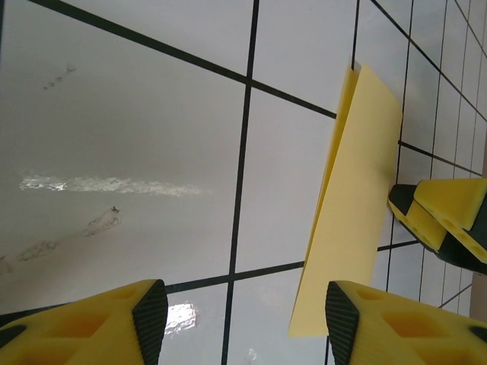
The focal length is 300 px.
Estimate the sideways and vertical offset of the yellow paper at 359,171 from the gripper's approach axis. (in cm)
The sideways and vertical offset from the gripper's axis to the yellow paper at 359,171 is 9.0 centimetres to the right and 2.3 centimetres down.
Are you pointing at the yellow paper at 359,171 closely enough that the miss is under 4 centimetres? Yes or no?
No.
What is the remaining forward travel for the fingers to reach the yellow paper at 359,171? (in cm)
The approach-axis offset between the TCP and the yellow paper at 359,171 is 14.7 centimetres.
